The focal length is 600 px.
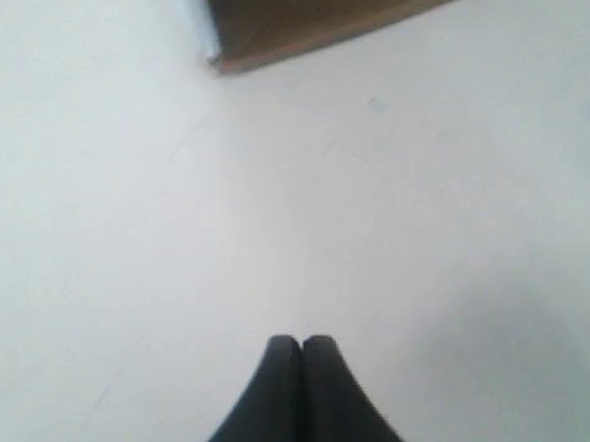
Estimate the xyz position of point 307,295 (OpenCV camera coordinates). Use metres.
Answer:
(0.003, 0.020, 0.157)

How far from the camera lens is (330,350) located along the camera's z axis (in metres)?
0.11

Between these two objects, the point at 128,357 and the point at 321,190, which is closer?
the point at 128,357

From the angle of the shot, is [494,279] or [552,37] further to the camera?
[552,37]

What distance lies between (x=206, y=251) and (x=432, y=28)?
0.11 metres

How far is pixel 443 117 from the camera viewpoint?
18.7cm

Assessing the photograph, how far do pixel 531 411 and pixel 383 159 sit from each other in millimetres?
78

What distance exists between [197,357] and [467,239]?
80 mm

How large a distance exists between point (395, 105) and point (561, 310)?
7.7 cm

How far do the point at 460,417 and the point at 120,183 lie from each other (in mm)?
109

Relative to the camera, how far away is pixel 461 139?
0.18 meters

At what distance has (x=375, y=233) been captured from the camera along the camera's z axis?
167mm

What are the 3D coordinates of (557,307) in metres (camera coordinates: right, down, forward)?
(0.069, 0.023, 0.159)

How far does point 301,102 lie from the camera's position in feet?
0.61

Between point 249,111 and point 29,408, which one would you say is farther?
point 249,111

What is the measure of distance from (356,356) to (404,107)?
81 millimetres

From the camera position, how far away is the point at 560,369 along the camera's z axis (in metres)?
0.15

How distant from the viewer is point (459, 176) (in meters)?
0.18

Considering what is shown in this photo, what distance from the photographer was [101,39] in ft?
0.64

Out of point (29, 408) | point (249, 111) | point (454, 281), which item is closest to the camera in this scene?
point (29, 408)

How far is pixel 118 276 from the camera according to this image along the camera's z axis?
0.514 feet

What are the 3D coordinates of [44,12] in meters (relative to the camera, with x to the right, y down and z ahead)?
(-0.082, -0.068, 0.198)

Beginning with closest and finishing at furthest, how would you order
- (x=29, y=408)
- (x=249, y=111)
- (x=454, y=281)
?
(x=29, y=408), (x=454, y=281), (x=249, y=111)
